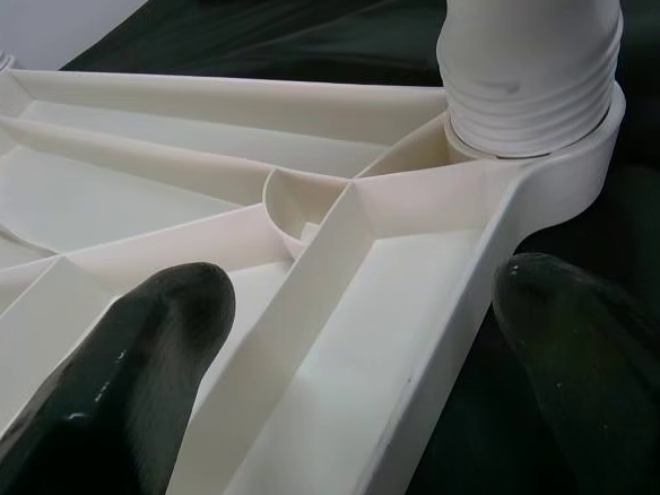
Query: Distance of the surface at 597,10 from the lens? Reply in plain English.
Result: It's 4.7 in away.
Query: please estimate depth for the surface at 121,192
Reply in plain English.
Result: It's 10.3 in away.
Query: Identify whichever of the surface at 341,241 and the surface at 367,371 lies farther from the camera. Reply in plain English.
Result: The surface at 341,241 is farther.
